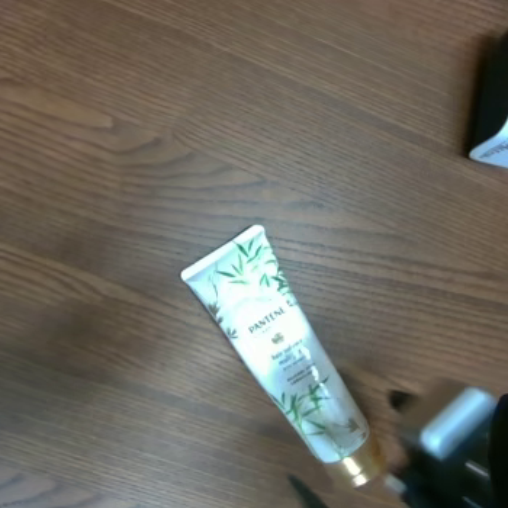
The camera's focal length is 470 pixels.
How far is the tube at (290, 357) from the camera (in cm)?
38.3
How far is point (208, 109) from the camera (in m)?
0.39
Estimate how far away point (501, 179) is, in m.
0.43
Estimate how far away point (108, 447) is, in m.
0.37
